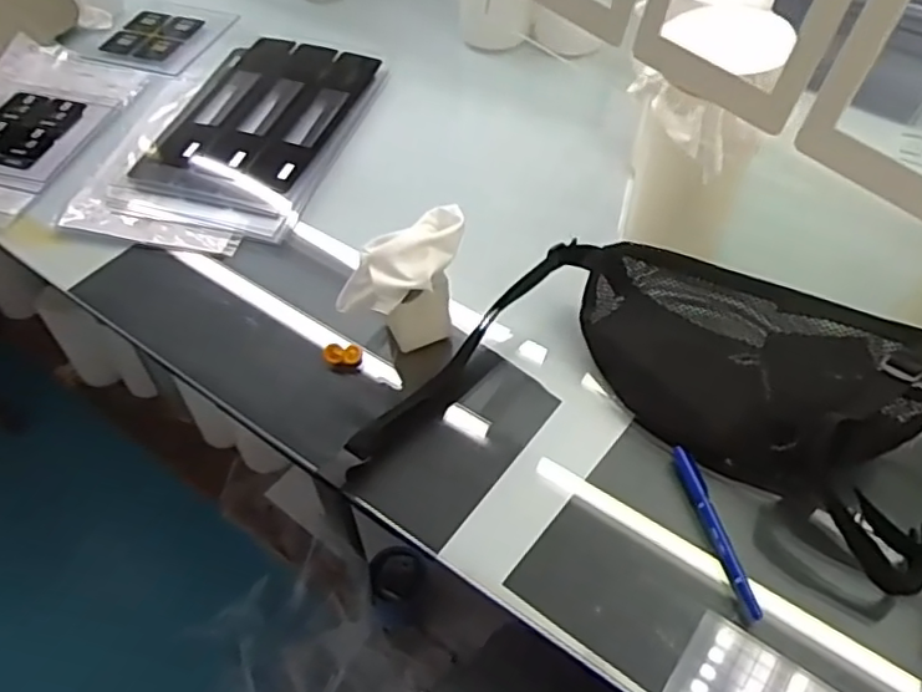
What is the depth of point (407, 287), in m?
0.611
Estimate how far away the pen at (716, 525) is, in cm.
55.7
